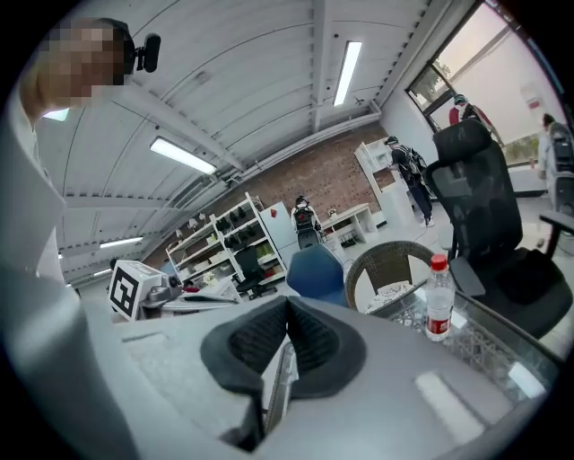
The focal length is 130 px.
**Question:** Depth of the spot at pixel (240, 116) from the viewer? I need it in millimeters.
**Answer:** 1733 mm.

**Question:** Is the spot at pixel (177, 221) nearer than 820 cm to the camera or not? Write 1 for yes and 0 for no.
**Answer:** 1

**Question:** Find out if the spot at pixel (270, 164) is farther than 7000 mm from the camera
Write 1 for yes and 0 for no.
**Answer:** 0

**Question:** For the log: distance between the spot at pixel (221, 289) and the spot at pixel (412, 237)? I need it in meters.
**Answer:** 2.881 m.

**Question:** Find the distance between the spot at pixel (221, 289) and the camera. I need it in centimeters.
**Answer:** 136.2 cm.

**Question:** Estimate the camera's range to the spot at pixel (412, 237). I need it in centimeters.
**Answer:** 178.0 cm.

